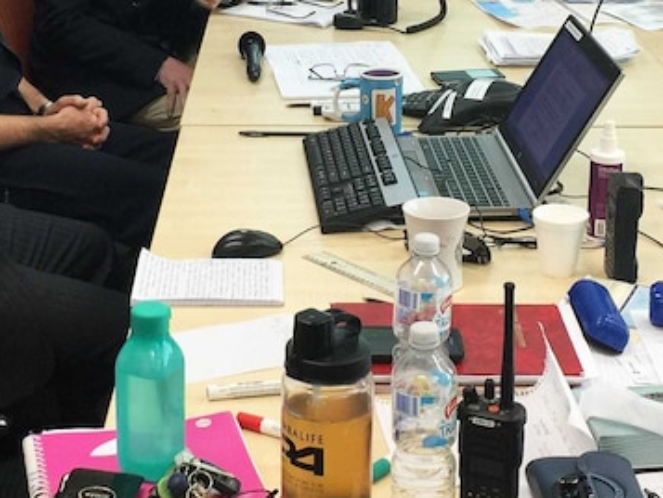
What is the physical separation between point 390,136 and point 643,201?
488 mm

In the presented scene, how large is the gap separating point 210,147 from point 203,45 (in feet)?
2.35

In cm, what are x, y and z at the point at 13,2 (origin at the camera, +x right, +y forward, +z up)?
(-73, 332, 56)

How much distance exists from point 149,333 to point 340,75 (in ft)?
4.60

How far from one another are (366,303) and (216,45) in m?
1.41

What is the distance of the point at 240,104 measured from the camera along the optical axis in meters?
2.61

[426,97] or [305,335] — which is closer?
[305,335]

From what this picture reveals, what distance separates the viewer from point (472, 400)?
4.34ft

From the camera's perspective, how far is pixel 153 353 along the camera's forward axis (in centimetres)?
141

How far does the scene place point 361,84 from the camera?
2.41 metres

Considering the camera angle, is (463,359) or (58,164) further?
(58,164)

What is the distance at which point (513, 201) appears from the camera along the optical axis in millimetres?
2062

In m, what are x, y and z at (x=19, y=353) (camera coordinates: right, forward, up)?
(-0.44, 2.11, -0.15)

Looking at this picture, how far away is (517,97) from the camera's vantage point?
7.68 ft

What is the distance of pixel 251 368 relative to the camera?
161 cm

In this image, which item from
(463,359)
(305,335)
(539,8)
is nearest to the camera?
(305,335)

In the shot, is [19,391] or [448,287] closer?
[448,287]

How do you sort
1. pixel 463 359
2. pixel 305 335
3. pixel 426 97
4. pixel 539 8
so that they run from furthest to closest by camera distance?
pixel 539 8 → pixel 426 97 → pixel 463 359 → pixel 305 335

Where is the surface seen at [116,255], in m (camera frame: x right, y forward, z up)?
(-0.39, 2.68, -0.01)

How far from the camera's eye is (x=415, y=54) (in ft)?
9.61

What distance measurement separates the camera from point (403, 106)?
253cm

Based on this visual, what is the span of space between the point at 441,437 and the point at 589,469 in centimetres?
15

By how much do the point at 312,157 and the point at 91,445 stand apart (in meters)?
0.90
